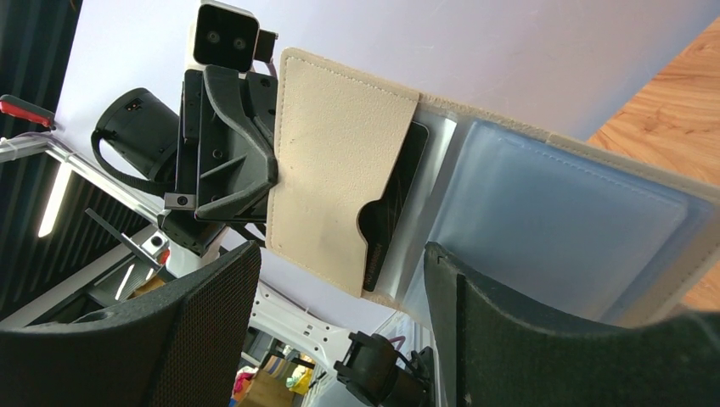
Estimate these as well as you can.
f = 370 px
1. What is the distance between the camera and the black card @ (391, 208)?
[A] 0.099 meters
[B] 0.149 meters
[B]
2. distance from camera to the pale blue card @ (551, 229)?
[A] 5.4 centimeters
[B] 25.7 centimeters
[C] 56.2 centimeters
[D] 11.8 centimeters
[D]
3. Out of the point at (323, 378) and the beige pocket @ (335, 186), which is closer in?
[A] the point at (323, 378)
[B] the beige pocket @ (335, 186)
[B]
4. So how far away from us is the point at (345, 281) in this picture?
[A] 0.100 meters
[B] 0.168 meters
[B]
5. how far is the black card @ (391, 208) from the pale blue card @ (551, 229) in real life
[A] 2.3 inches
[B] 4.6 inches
[A]
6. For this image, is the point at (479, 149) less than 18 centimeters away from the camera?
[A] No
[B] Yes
[B]
